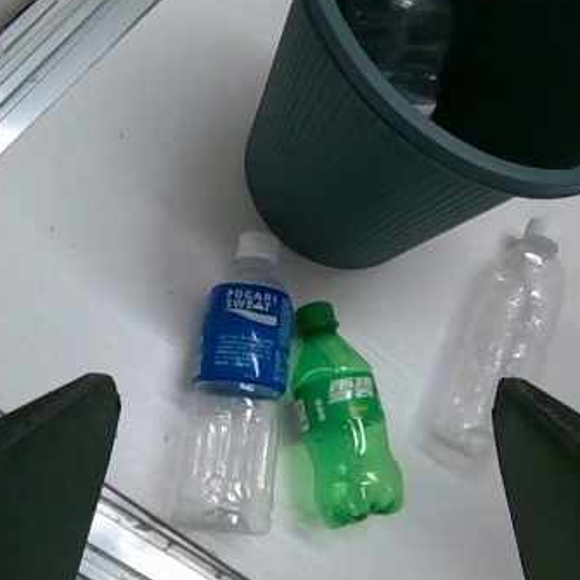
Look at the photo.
Prompt: Tell me how long the green bottle is, end to end. In millimetres, please. No need to be exact. Answer in a sentence.
Response: End to end, the green bottle spans about 157 mm.

Prompt: Does the green bottle surpass 20 mm in width? Yes or no?
Response: yes

Prompt: Check whether the width of the blue label is under 100 mm. Yes or no?
Response: yes

Prompt: Estimate how far the green bottle @ (345, 437) lies from the blue label @ (248, 317) in the physical scene. In millimetres, please. No need to be exact. Answer in a sentence.
Response: A straight line from the blue label @ (248, 317) to the green bottle @ (345, 437) would be 105 mm long.

Prompt: i need the depth for the green bottle
In millimetres, please. No need to be exact. Answer in a sentence.
Response: Measured from the camera, the green bottle is 468 mm away.

